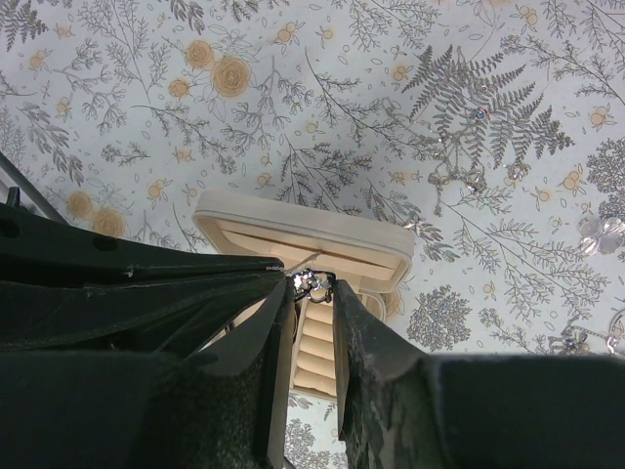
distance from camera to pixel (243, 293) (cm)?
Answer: roughly 17.6 cm
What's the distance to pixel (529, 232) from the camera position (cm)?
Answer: roughly 34.4 cm
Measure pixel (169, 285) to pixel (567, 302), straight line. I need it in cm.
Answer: roughly 34.4 cm
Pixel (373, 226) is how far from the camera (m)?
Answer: roughly 0.251 m
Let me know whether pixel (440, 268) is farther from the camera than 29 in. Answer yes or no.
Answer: no
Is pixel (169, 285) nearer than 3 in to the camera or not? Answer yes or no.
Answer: no
